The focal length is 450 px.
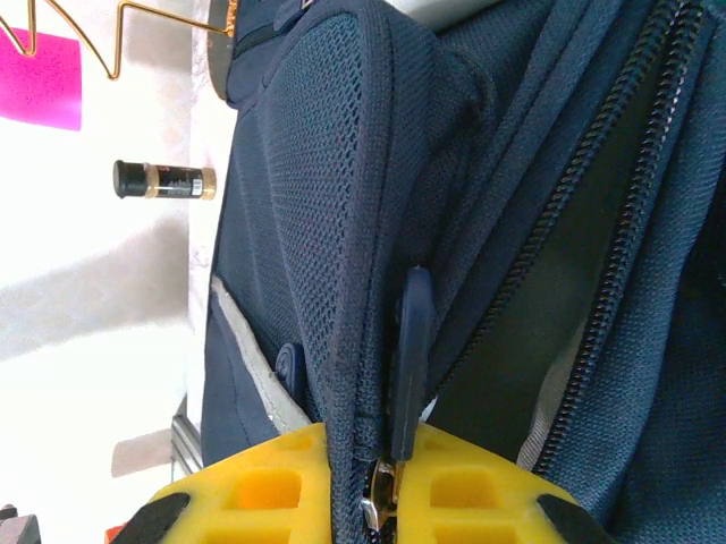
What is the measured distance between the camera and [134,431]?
0.695 meters

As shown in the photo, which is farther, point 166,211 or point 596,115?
point 166,211

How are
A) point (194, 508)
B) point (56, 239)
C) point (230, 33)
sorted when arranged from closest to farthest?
point (194, 508) → point (230, 33) → point (56, 239)

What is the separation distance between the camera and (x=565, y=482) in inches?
3.83

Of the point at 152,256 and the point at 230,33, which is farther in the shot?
the point at 152,256

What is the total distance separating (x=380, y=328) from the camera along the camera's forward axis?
2.86 inches

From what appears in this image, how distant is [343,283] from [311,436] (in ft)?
0.100

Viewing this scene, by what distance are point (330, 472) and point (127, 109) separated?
69.1 centimetres

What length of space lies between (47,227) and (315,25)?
642 mm

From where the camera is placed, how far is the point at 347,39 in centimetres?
7.8

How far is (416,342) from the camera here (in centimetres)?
6.6

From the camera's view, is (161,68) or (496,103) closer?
(496,103)

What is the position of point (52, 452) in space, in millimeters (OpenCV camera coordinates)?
(-442, 252, 630)

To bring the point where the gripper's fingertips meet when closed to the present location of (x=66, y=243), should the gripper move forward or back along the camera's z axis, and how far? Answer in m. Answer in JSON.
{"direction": "forward", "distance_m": 0.508}

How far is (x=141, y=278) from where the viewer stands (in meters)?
0.664

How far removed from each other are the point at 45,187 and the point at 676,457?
0.699 meters

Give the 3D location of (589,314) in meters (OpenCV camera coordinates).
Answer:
(0.048, 0.008, 0.094)

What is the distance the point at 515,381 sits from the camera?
106 millimetres

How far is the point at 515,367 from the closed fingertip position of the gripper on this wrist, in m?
0.040

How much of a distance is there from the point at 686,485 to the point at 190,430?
0.705 metres

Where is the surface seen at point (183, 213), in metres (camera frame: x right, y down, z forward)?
(-0.277, -0.096, 0.687)

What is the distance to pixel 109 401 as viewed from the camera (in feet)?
2.183

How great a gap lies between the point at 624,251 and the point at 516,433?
0.165 feet

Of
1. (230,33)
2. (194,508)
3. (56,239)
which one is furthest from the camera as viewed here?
(56,239)

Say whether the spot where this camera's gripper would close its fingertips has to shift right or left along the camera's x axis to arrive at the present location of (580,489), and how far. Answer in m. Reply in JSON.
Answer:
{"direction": "right", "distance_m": 0.047}

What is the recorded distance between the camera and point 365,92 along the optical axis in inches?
2.87

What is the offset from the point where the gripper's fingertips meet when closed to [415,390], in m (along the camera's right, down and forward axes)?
(0.007, -0.019, -0.025)
